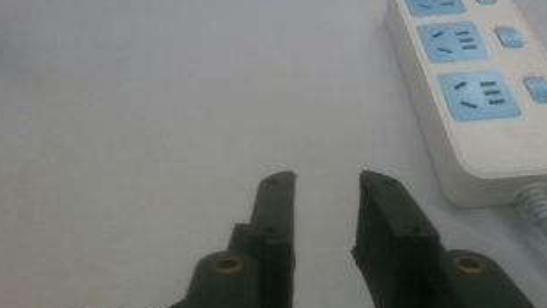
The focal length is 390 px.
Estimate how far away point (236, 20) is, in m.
0.287
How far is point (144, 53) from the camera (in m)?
0.270
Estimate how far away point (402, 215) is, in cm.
8.2
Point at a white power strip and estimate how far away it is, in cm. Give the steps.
Position in the image: (487, 80)
Edge pixels: (423, 132), (545, 53)
Span in pixels = √((545 - 423)² + (132 - 53)²) = 145 px
Physical span ≈ 8.1 cm
Depth = focal length × physical span / span in pixels = 390 × 8.1 / 145 = 21.8 cm
